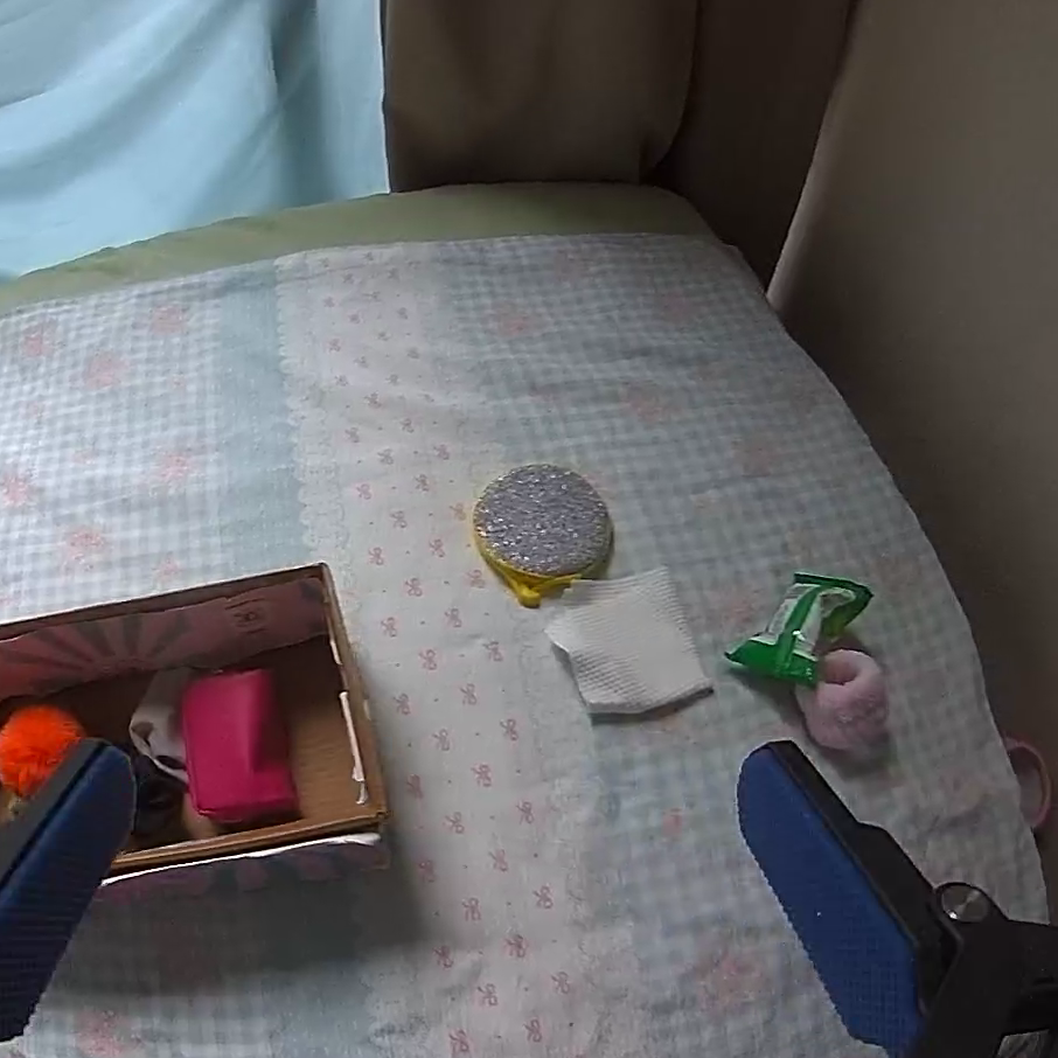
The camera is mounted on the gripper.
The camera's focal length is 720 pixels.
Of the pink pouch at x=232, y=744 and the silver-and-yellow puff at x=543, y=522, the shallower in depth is the pink pouch.
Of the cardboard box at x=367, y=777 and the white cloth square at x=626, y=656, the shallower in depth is the cardboard box.
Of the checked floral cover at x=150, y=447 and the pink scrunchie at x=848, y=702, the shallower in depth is the pink scrunchie.
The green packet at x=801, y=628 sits 46.1 centimeters from the camera.
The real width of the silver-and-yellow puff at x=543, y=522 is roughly 10.9 centimeters.
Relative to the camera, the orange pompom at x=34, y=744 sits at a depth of 43.0 centimeters.
